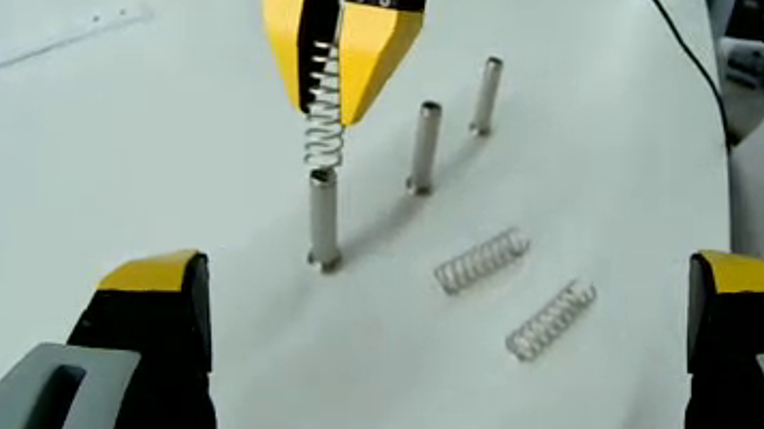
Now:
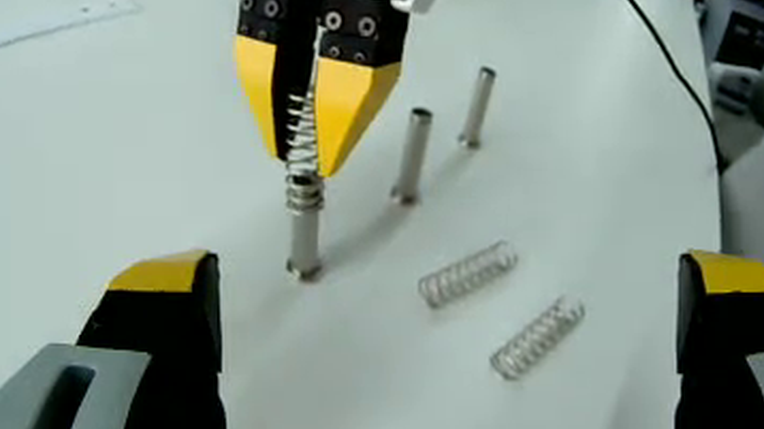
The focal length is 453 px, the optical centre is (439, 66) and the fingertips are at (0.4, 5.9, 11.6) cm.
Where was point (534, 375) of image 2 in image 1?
[549, 356]
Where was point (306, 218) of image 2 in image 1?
[324, 203]
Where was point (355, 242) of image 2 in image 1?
[372, 234]
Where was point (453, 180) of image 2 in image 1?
[466, 168]
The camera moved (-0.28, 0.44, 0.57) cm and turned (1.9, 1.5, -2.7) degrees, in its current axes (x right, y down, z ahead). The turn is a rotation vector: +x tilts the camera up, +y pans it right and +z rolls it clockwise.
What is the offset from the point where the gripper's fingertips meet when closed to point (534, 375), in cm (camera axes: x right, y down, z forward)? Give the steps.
Match in image 1: (549, 356)
Lens distortion: too large to triangulate
Estimated depth ≈ 15.8 cm
Right of the camera ≈ 4.1 cm
Down from the camera ≈ 13.2 cm
Offset = (right, down, depth) - fingertips = (4.1, 13.2, 15.8) - (0.4, 5.9, 11.6) = (3.7, 7.3, 4.2) cm
If I closed now, would that point be between the fingertips? no
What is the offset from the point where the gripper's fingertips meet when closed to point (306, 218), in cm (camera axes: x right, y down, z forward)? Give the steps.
Match in image 1: (324, 203)
Lens distortion: small
Corrected for the turn = (324, 203) rotated by (-1.9, -1.5, 2.7) degrees = (303, 215)
Shift in x = 303 - 306 = -3 px, too small to triangulate
Estimated depth ≈ 16.7 cm
Right of the camera ≈ -5.3 cm
Down from the camera ≈ 6.0 cm
Offset = (right, down, depth) - fingertips = (-5.3, 6.0, 16.7) - (0.4, 5.9, 11.6) = (-5.7, 0.1, 5.1) cm
If I closed now, would that point be between the fingertips? no
